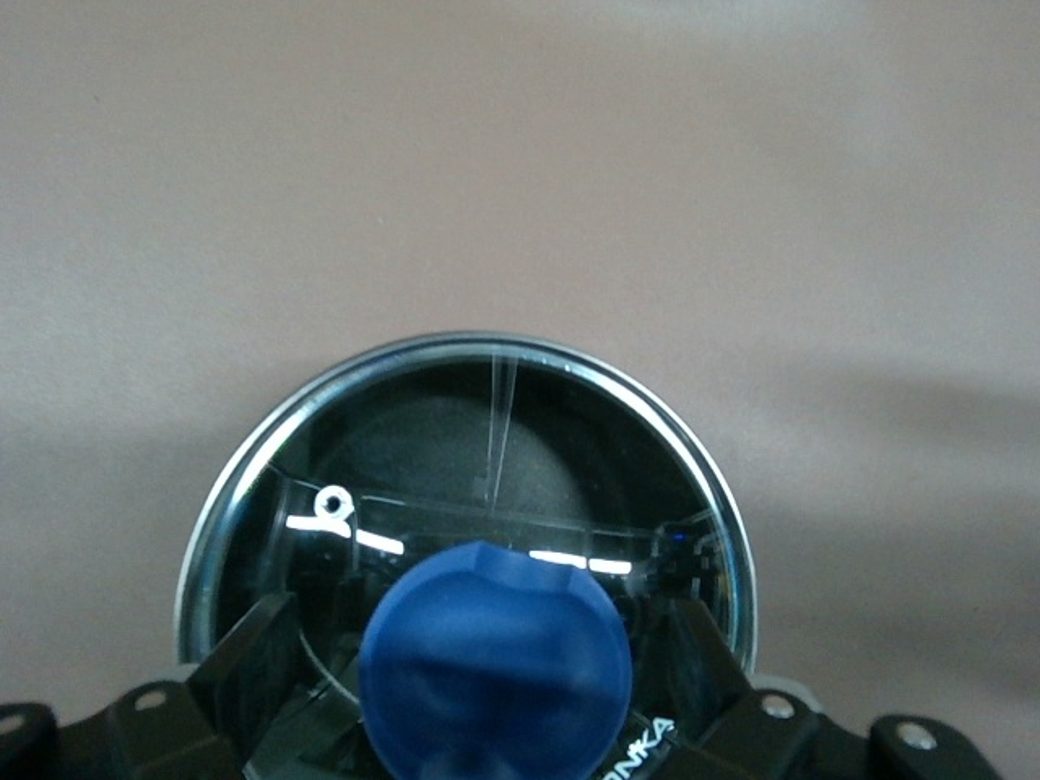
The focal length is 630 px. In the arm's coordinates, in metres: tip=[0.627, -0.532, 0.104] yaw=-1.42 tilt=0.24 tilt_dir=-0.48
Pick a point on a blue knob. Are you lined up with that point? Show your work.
Blue knob: pixel (493, 667)
Spot straight below the gripper: (485, 635)
Error right in the image ≈ -0.001 m
Error up in the image ≈ 0.001 m
Image right, in the arm's axes = (cos(yaw), sin(yaw)) = (cos(-1.42), sin(-1.42)) = (0.150, -0.989)
Image up, in the arm's axes = (-sin(yaw), cos(yaw)) = (0.989, 0.150)
Move = error right · image right + error up · image up = -0.001 · (0.150, -0.989) + 0.001 · (0.989, 0.150) = (0.001, 0.001) m
Goal = tip + move = (0.627, -0.532) + (0.001, 0.001) = (0.628, -0.531) m
Length of the move = √(0.001² + 0.001²) = 0.001 m
Lined up (within 0.02 m)? 0.001 < 0.02, so yes
